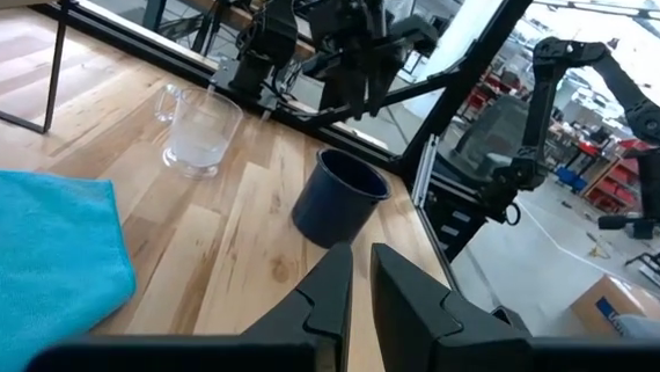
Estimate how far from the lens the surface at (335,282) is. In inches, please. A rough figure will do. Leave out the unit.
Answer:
3
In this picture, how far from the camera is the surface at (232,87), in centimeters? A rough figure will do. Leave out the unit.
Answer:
71
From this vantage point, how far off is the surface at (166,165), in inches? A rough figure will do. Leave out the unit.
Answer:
17
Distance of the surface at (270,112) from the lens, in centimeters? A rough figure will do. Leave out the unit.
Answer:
72
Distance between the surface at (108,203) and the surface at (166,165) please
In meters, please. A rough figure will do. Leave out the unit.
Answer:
0.11
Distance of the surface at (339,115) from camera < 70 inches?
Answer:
yes
